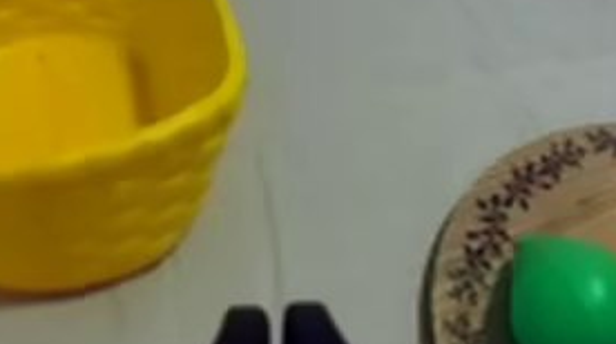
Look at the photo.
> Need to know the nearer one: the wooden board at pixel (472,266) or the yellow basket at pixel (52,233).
The yellow basket.
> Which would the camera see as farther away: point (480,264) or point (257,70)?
Point (257,70).
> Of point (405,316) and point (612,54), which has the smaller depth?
Point (405,316).
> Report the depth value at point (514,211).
0.496 m.
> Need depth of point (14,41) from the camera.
0.548 m.
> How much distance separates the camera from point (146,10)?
0.539 m.
